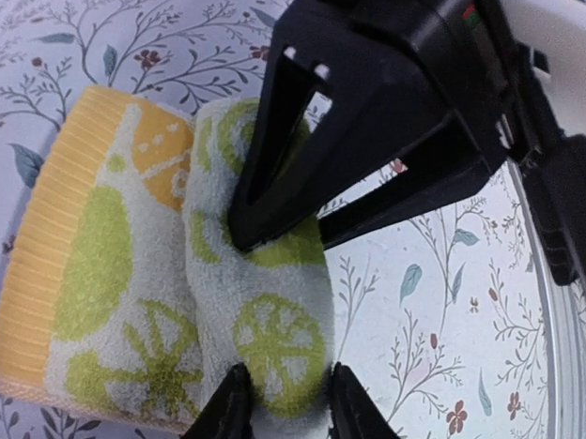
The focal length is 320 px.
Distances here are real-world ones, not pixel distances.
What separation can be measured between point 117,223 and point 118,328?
36 millimetres

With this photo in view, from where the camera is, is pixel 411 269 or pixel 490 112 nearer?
pixel 490 112

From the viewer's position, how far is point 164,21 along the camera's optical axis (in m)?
0.173

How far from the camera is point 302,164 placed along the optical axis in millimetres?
80

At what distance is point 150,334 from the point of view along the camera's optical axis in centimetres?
9.2

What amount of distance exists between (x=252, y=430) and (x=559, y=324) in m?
0.282

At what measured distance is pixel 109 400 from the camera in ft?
0.260

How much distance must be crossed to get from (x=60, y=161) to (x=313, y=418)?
0.120 metres

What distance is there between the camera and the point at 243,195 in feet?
0.343

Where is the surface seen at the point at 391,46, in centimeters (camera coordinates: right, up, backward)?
(2.0, 3.5, -5.6)

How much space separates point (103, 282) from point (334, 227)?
0.079m

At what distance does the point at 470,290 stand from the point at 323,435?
14.0 cm

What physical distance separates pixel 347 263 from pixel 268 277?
0.207ft

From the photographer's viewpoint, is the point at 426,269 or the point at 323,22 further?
the point at 426,269

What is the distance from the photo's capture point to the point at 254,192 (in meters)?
0.104

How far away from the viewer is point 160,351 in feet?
0.301

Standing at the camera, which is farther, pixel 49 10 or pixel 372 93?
pixel 49 10

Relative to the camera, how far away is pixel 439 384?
0.140 m

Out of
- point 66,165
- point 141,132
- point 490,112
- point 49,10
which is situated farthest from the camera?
point 49,10

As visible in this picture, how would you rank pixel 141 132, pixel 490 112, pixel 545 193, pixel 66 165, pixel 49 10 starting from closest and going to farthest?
pixel 545 193 < pixel 490 112 < pixel 66 165 < pixel 141 132 < pixel 49 10

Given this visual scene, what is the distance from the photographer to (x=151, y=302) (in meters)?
0.097

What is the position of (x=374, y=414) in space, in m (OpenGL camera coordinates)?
(0.019, -0.046, -0.064)

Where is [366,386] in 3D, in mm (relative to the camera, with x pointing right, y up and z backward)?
(33, -74, -126)
